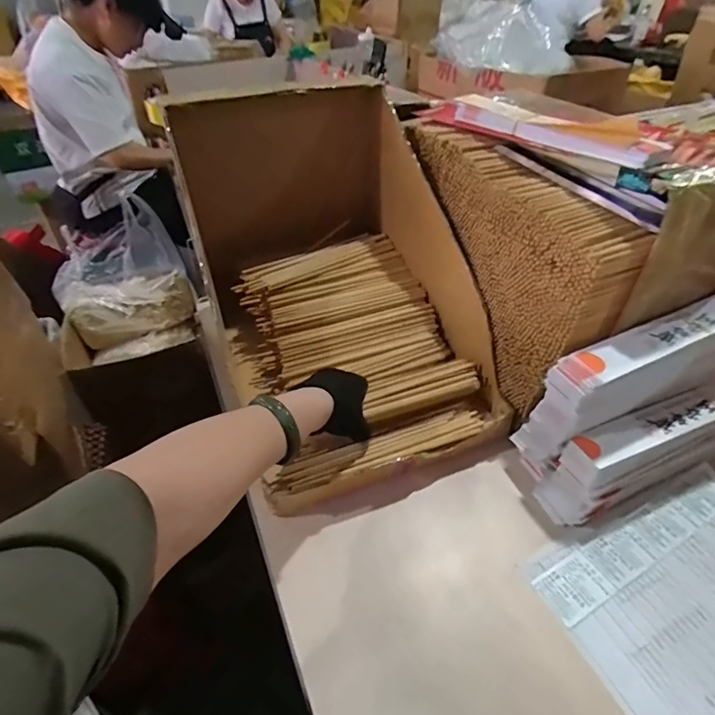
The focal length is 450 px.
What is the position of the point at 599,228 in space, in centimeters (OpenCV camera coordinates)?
(25.0, -13.3, 46.6)

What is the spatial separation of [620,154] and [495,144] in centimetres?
16.9

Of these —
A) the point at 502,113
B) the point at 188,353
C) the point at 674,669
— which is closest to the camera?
the point at 674,669

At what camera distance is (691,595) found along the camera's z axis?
443 mm

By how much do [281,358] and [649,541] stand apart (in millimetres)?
485

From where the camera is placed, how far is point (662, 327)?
0.494 m

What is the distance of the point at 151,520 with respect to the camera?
0.303m

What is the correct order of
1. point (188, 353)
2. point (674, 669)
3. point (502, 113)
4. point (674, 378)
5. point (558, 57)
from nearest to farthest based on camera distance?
point (674, 669) → point (674, 378) → point (502, 113) → point (188, 353) → point (558, 57)

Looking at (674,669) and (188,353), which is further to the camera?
(188,353)

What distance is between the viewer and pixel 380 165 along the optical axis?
73.9cm

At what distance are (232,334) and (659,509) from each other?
0.639 metres

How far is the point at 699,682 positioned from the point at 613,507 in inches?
6.61

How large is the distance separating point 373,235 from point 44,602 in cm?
68.9

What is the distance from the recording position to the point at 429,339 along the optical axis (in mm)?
662

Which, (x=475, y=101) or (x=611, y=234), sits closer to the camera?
(x=611, y=234)

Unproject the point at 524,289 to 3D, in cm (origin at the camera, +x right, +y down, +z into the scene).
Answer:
(19.5, -8.0, 53.0)

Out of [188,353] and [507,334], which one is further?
[188,353]

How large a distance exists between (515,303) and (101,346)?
0.890m

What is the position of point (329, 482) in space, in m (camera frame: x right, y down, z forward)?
(-0.031, 0.139, 0.504)

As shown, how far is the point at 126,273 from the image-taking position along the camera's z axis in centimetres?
106.1

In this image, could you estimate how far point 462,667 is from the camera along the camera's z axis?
397 millimetres

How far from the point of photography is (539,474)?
1.811 feet

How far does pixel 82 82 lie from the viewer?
43.57 inches
